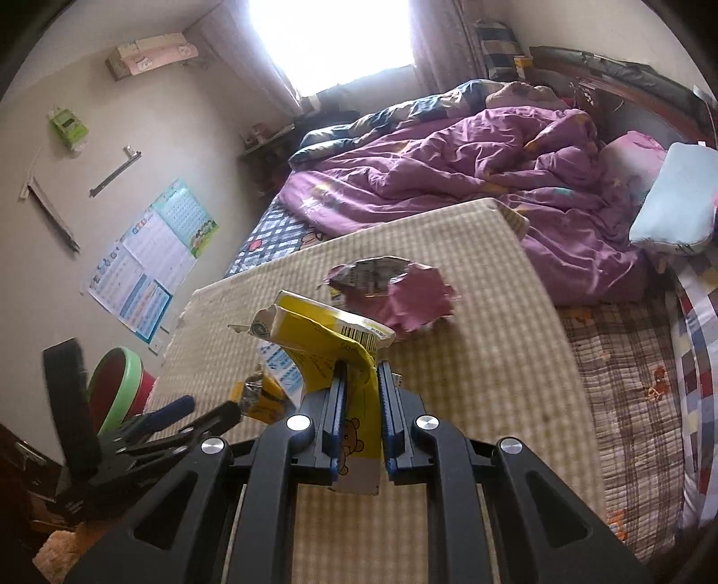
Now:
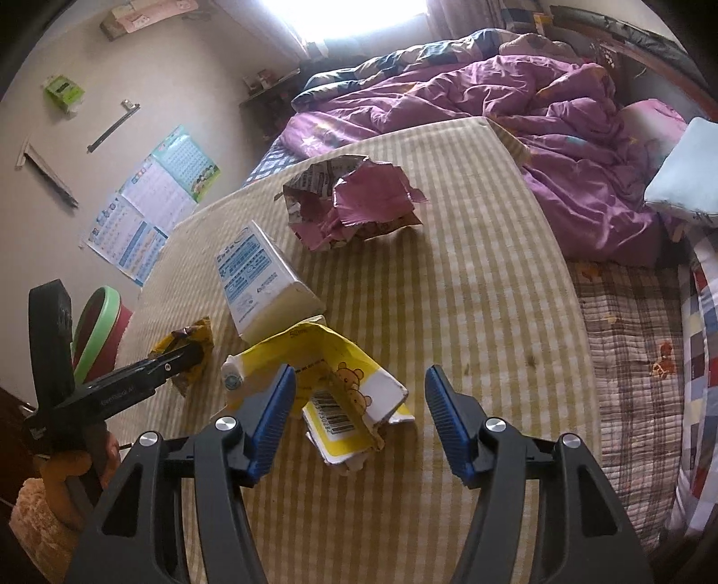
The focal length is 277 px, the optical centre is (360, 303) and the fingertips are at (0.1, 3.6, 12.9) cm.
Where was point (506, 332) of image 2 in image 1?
[526, 400]
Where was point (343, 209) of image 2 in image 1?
[401, 315]
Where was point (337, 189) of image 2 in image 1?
[392, 294]
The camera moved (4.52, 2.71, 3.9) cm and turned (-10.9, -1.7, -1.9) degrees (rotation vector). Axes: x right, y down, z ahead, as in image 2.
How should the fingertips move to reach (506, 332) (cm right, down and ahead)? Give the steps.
Match in image 1: (526, 400)
Lens distortion: too large to triangulate
Estimated depth ≈ 13.8 cm
Right of the camera ≈ 8.1 cm
Down from the camera ≈ 1.6 cm
From the fingertips = (right, down, depth) − fingertips = (8.1, 1.6, 13.8) − (0.1, 3.6, 12.9) = (8.0, -2.0, 0.9) cm
Between the fingers? no
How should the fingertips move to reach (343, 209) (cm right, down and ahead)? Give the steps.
Match in image 1: (401, 315)
Lens distortion: small
Corrected for the turn = (401, 315) rotated by (10.9, 1.7, 1.9) degrees = (410, 263)
Parallax in x = 410 − 343 = 67 px
Pixels from centre = 410 − 360 = 50 px
Depth = (focal length × move right − pixels from centre × move ahead) / parallax = (277 × 4.52 − 50 × 3.9) / 67 = (1252.04 − 195) / 67 = 1057.04 / 67 = 15.8 cm
Right of the camera ≈ -1.0 cm
Down from the camera ≈ -5.6 cm
From the fingertips = (right, down, depth) − fingertips = (-1.0, -5.6, 15.8) − (0.1, 3.6, 12.9) = (-1.1, -9.2, 2.9) cm
Between the fingers? no
